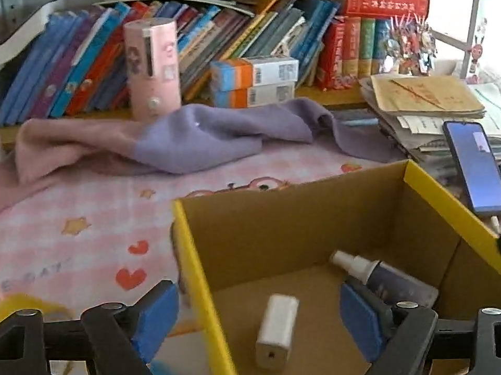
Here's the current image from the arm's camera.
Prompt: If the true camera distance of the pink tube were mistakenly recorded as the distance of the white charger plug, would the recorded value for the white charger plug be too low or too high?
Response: too high

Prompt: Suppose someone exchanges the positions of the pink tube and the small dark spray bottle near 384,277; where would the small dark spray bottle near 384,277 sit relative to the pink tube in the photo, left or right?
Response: left

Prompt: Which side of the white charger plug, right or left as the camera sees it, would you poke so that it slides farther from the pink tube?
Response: left

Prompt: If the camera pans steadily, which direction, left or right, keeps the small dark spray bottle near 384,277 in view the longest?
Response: right

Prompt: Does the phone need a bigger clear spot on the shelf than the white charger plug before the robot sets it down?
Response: yes

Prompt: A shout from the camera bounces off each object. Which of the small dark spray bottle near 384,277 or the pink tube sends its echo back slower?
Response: the pink tube

